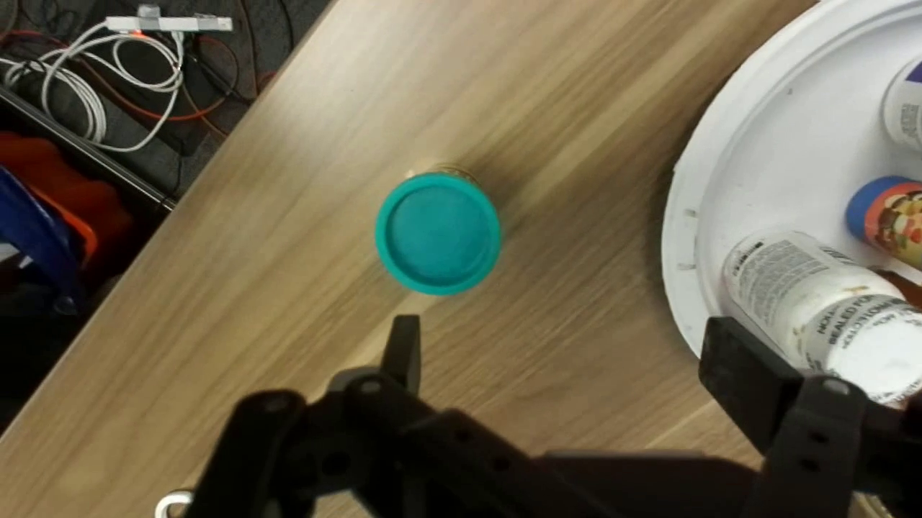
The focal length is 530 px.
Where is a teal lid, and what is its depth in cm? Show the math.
Location: (436, 229)
Opposite edges: (376, 234), (500, 234)
Size in pixels = 500 - 376 = 124 px
True size ≈ 4.9 cm
Depth = focal length × true size / size in pixels = 530 × 4.9 / 124 = 20.9 cm
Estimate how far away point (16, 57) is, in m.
1.287
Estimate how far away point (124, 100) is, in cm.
130.9
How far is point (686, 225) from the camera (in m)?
0.238
